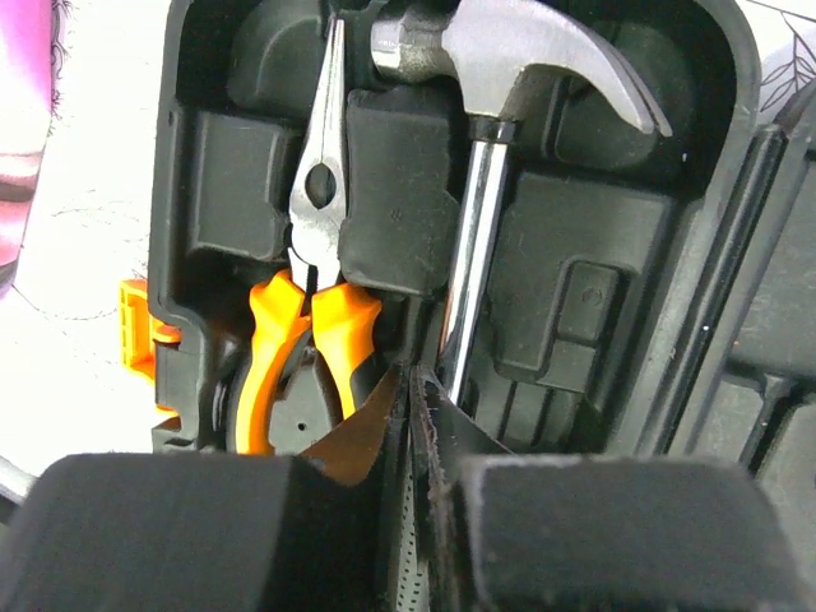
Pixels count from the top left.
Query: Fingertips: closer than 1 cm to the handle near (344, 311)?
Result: No
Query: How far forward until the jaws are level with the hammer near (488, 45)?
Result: 3 cm
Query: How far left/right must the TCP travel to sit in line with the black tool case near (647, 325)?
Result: 6 cm to the right
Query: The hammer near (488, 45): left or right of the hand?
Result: Right
